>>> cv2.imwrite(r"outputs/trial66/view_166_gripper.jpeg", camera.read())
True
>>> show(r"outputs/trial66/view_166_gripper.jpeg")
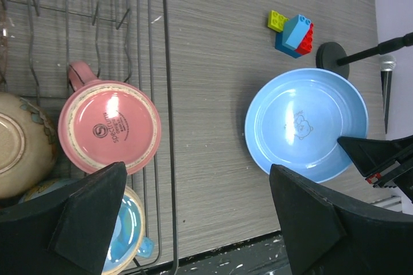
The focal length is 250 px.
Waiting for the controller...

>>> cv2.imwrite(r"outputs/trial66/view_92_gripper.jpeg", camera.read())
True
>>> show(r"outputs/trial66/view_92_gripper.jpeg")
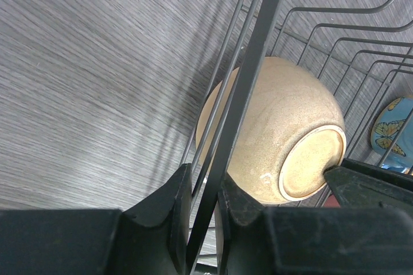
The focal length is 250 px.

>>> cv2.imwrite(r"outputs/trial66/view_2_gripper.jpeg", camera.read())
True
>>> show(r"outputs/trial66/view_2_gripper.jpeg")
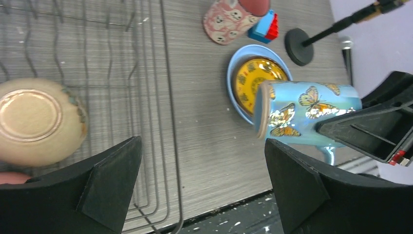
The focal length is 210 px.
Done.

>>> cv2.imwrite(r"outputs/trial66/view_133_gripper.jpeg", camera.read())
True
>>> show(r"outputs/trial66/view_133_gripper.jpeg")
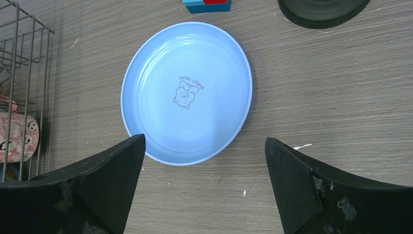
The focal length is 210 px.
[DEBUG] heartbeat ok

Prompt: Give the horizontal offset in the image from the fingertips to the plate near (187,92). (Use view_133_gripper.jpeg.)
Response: left by 0.03 meters

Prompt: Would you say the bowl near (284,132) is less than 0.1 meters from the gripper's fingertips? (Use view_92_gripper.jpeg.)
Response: yes

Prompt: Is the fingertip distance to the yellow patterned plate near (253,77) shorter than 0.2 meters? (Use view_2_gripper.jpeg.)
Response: no

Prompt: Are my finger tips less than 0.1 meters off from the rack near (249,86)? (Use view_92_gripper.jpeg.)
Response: yes

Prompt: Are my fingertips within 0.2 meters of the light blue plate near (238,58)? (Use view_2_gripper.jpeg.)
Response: no

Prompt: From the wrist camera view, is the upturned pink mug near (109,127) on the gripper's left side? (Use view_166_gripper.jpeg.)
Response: yes

